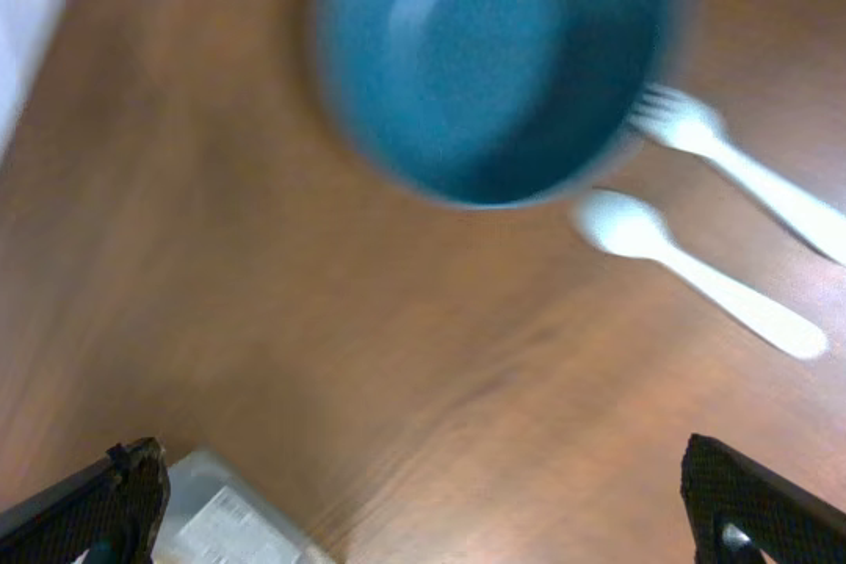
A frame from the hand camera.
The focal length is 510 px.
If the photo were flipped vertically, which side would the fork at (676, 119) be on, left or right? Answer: right
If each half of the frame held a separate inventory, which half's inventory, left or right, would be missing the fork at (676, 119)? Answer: left
